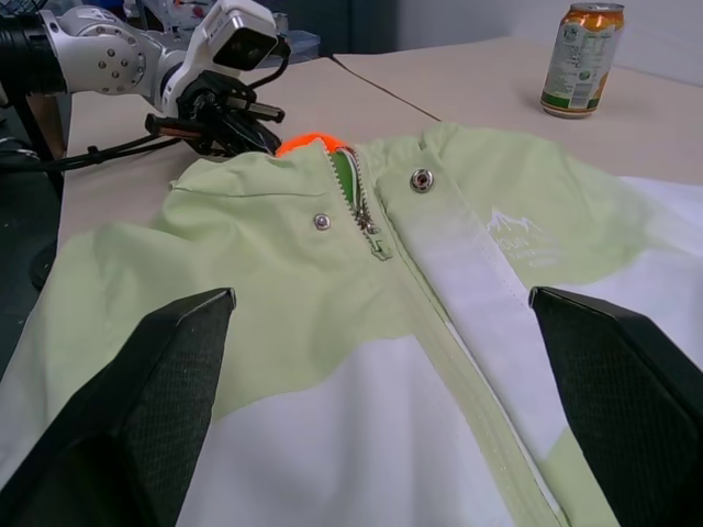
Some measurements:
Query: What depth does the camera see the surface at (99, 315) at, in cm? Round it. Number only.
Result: 20
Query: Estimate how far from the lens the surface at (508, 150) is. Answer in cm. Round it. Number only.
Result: 31
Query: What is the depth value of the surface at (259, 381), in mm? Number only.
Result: 183
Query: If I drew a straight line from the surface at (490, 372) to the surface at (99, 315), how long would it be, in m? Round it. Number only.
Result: 0.18
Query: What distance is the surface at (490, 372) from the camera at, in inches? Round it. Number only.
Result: 8
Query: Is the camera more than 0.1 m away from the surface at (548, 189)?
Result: yes
